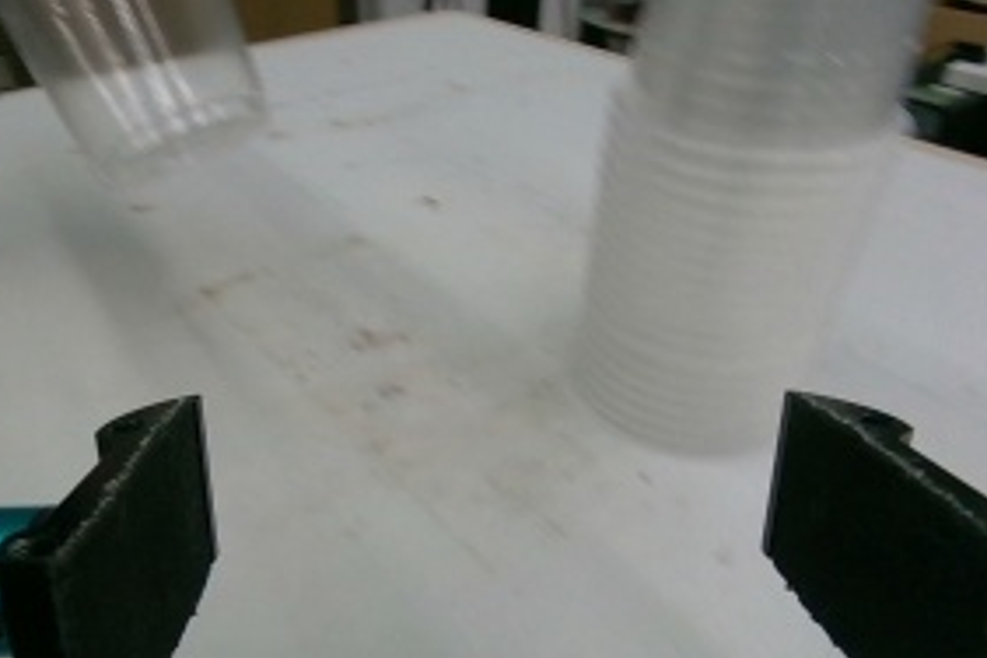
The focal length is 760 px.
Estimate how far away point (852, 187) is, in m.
0.17
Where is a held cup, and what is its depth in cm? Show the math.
Location: (131, 68)
Endpoints: (43, 84), (260, 84)
Span in pixels = 260 - 43 = 217 px
Real span ≈ 5.5 cm
Depth = focal length · real span / span in pixels = 760 · 5.5 / 217 = 19.3 cm
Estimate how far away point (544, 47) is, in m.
0.56
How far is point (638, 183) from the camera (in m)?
0.19
